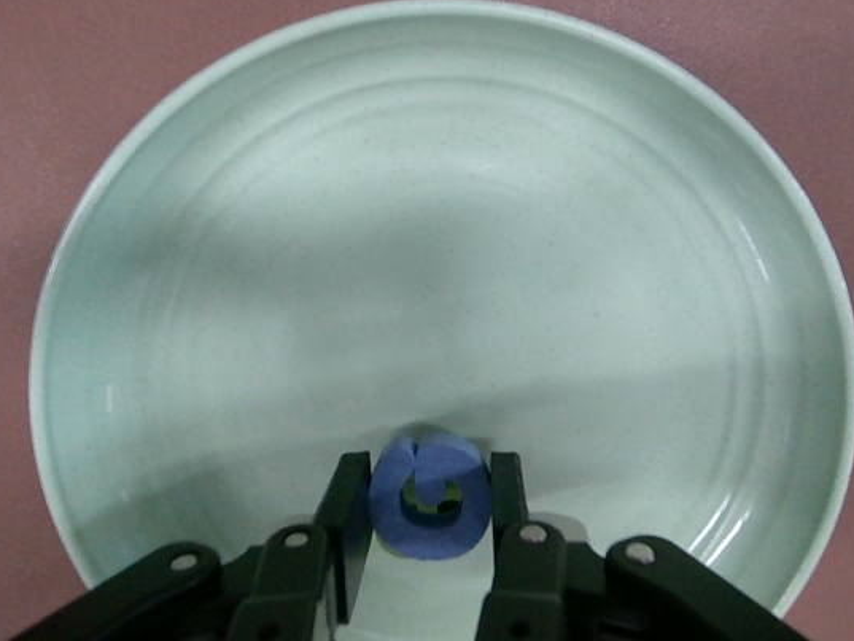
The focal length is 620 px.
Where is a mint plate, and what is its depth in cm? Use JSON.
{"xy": [436, 164], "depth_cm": 15.5}
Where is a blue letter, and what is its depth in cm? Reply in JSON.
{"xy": [430, 495], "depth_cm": 14.8}
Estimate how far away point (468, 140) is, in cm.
15.3
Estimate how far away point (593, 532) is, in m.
0.174
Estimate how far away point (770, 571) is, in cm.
15.5
